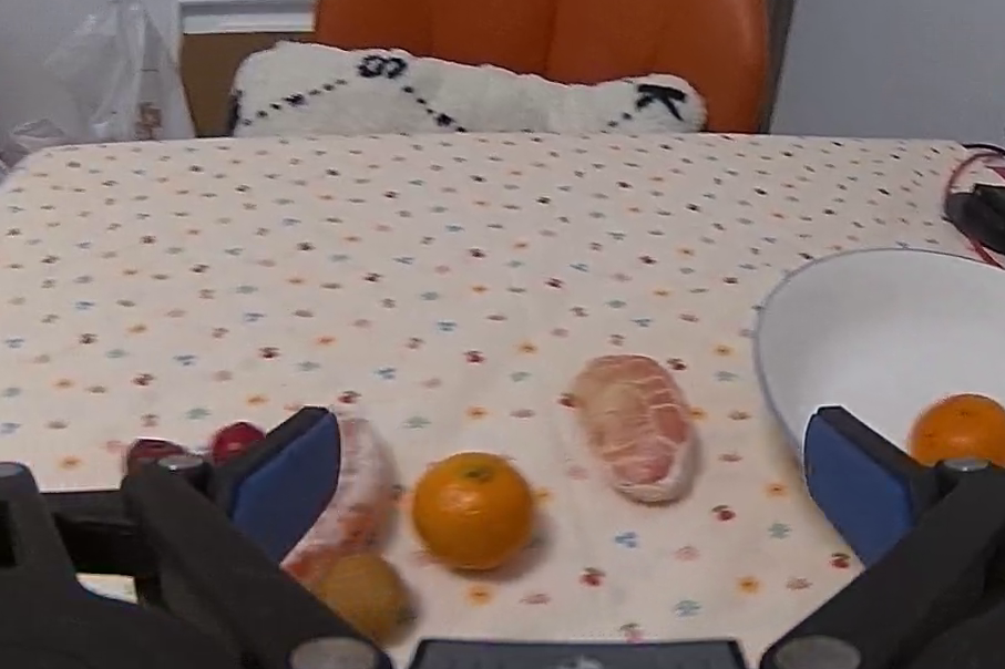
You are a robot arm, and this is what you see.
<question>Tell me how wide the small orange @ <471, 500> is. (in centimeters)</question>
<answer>roughly 3.8 centimeters</answer>
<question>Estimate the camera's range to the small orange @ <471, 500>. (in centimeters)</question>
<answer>roughly 23.8 centimeters</answer>
